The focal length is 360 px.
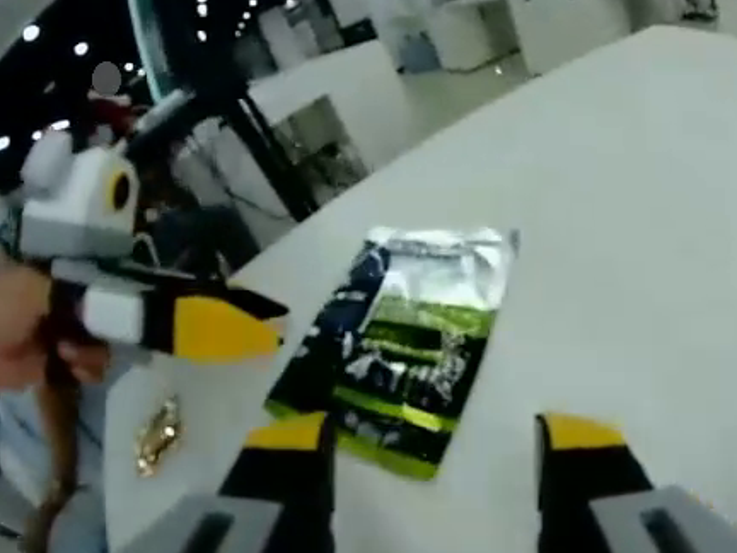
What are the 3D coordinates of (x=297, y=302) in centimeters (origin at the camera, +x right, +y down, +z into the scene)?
(-5.3, 2.0, 26.4)

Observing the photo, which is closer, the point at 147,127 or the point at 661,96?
the point at 661,96

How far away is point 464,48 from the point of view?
110.36 inches

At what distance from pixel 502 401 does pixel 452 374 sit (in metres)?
0.028

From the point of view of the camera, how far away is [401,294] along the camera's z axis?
0.219m

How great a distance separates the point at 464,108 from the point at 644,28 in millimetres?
1616

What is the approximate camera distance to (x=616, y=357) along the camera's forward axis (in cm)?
12.8

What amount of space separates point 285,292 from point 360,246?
7.0 centimetres

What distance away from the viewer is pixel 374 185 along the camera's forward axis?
34.5 cm

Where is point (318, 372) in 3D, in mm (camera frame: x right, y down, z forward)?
(-31, 56, 204)

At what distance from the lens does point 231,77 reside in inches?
19.91

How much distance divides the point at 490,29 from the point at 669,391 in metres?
3.702

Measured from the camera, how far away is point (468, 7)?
2.544 meters

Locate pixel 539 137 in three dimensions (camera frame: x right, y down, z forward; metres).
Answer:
(0.153, -0.128, 0.281)

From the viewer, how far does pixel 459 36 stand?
2726 millimetres

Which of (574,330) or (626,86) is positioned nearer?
(574,330)

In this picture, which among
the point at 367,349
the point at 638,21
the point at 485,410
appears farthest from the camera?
the point at 638,21

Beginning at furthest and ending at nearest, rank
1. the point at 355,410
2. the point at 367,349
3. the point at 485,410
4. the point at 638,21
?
the point at 638,21 > the point at 367,349 > the point at 355,410 > the point at 485,410

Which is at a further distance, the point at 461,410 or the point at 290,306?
the point at 290,306

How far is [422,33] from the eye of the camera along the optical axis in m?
3.136

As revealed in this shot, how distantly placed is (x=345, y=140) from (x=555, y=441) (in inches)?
72.33

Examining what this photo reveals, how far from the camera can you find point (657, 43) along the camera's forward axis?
0.357 metres

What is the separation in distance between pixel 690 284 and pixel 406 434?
162 millimetres
